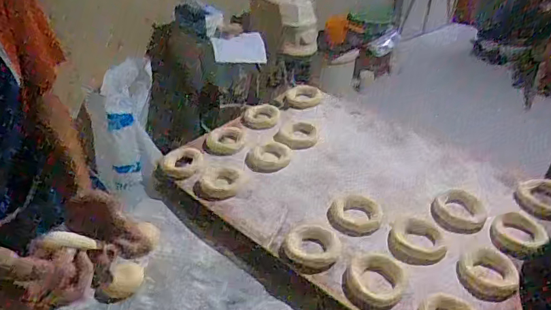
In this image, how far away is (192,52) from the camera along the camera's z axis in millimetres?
778

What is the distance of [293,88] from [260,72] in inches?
4.27

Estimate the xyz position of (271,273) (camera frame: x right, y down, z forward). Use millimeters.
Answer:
(-5, 162, 621)

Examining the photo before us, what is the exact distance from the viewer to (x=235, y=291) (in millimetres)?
622

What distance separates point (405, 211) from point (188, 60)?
1.486 ft

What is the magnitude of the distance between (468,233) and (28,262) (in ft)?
2.030

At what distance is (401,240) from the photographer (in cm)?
66.9

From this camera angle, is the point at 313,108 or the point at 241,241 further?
the point at 313,108

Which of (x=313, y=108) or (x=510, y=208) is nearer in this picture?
(x=510, y=208)

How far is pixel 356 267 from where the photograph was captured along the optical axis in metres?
0.618

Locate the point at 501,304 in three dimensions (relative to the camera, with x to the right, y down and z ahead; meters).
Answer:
(0.282, 0.188, 0.568)

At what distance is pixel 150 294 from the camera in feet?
2.027

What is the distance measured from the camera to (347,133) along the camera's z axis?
34.75 inches

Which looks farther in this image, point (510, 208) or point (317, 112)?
point (317, 112)

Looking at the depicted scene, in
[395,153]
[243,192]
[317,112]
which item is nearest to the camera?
[243,192]

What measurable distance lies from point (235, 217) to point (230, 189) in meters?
0.069

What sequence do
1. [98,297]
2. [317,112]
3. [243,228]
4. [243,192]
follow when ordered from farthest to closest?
1. [317,112]
2. [243,192]
3. [243,228]
4. [98,297]

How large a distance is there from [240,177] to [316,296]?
254mm

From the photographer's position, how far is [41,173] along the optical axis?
23.40 inches

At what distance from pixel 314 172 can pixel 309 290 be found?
25.0cm

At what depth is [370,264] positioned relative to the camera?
2.048 ft

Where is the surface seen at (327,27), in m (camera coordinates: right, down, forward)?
(0.095, -0.234, 0.832)

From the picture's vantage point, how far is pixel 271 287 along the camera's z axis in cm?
61.5
